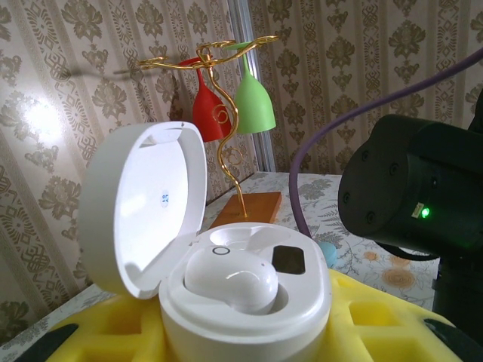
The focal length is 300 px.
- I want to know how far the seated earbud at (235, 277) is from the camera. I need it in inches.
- It's about 2.7 inches away.
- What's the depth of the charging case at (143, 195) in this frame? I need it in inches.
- 4.1 inches, roughly.
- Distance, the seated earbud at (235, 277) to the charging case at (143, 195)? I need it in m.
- About 0.051 meters.
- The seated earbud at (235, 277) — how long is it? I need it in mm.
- around 24 millimeters
